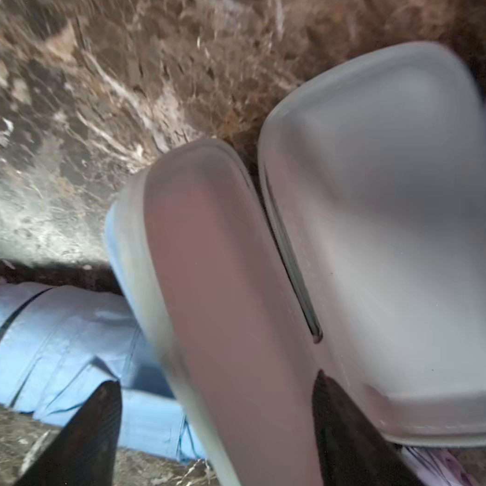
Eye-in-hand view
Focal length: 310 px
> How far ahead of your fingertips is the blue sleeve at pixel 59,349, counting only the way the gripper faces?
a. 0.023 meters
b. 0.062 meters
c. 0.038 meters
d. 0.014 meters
c
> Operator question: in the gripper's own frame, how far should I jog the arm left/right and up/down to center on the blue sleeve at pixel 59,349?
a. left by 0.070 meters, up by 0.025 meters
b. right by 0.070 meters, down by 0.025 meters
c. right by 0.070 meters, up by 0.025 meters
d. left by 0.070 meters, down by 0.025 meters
d
